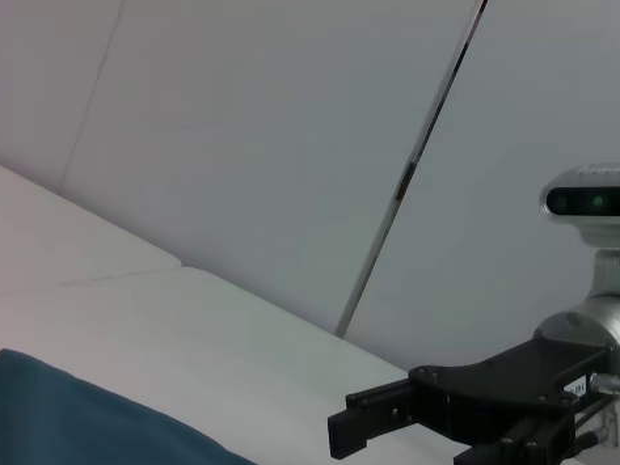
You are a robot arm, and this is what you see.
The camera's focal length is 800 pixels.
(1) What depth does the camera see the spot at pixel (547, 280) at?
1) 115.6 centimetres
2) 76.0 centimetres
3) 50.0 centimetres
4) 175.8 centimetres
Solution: 2)
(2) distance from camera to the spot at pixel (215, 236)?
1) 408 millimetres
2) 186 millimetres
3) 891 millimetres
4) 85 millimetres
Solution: 3)
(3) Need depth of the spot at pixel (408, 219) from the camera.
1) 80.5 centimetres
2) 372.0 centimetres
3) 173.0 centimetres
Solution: 1)
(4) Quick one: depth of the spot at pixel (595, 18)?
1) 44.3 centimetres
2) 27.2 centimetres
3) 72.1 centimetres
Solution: 3)
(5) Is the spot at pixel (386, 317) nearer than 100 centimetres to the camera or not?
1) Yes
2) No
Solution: 1)
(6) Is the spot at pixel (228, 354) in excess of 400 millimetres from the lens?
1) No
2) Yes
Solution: 2)
